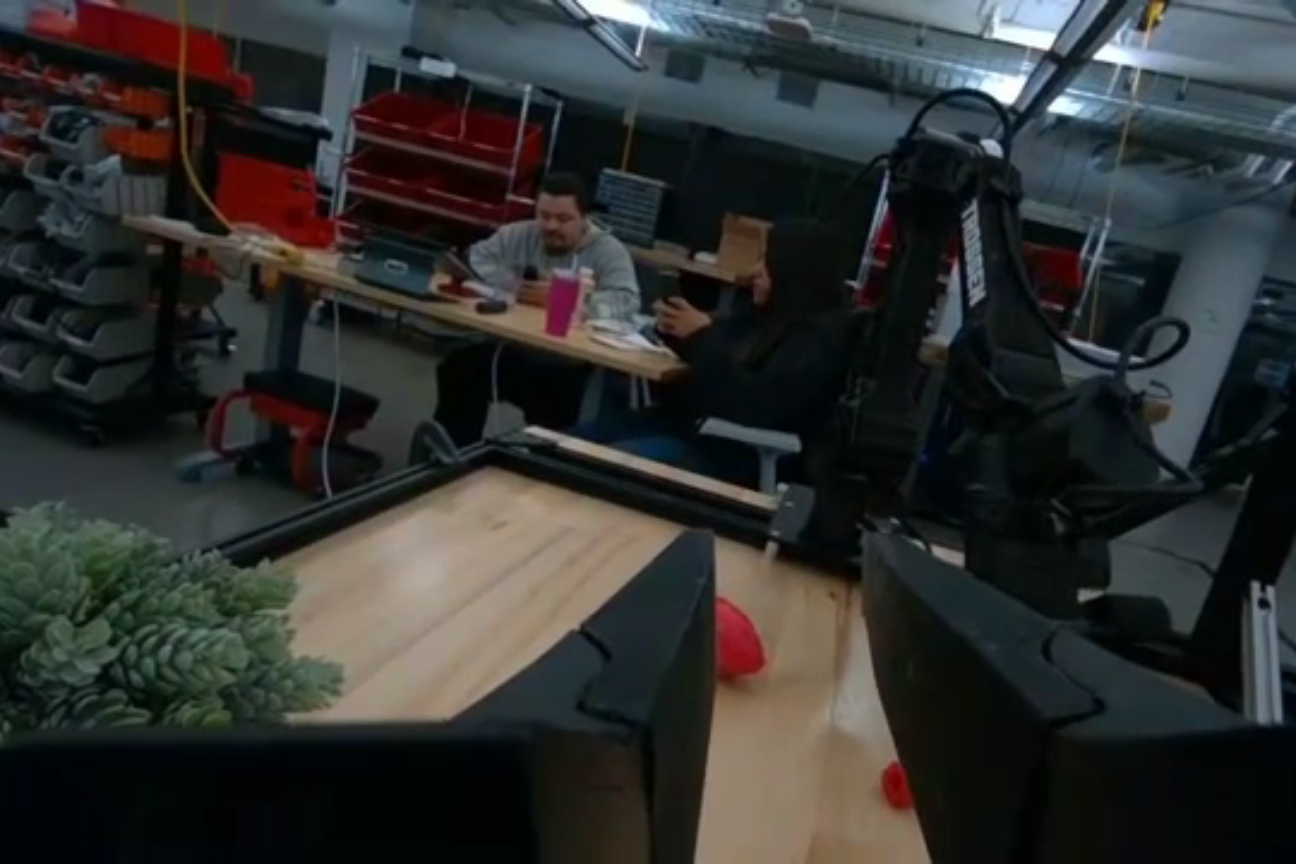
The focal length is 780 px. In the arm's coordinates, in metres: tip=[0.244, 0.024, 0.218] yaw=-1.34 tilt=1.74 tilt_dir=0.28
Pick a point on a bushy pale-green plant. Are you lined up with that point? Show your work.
Bushy pale-green plant: pixel (92, 637)
Where the gripper would land, going straight down: below the image
Gap right in the image ≈ -0.166 m
Gap up in the image ≈ 0.101 m
Image right, in the arm's axes = (cos(yaw), sin(yaw)) = (cos(-1.34), sin(-1.34)) = (0.229, -0.973)
Image up, in the arm's axes = (-sin(yaw), cos(yaw)) = (0.973, 0.229)
Move = gap right · image right + gap up · image up = -0.166 · (0.229, -0.973) + 0.101 · (0.973, 0.229) = (0.060, 0.185) m
New position = tip + move = (0.244, 0.024) + (0.060, 0.185) = (0.304, 0.209) m
Distance to move = √(0.060² + 0.185²) = 0.194 m
Lined up (within 0.02 m)? 0.194 ≥ 0.02, so no
